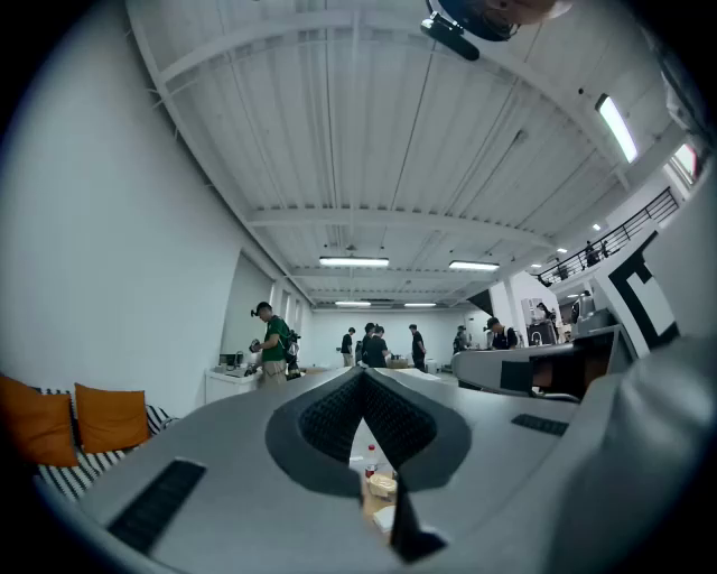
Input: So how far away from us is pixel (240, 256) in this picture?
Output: 2.32 m
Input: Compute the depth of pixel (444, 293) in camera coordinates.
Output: 5.14 m
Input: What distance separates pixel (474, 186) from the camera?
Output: 1.65 m
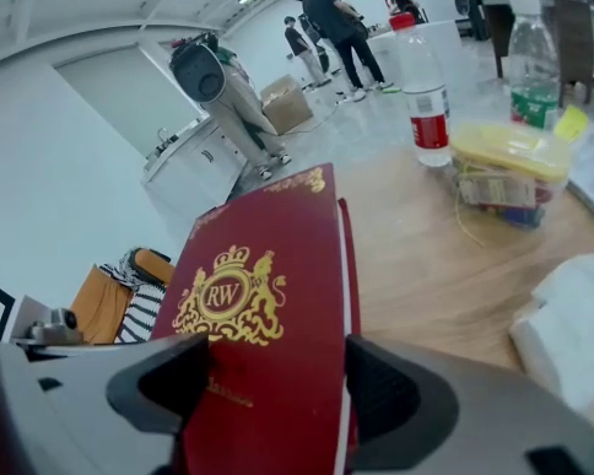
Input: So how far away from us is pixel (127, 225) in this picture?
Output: 1.11 m
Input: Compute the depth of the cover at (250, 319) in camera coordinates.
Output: 0.09 m
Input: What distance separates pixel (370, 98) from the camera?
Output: 1.77 m
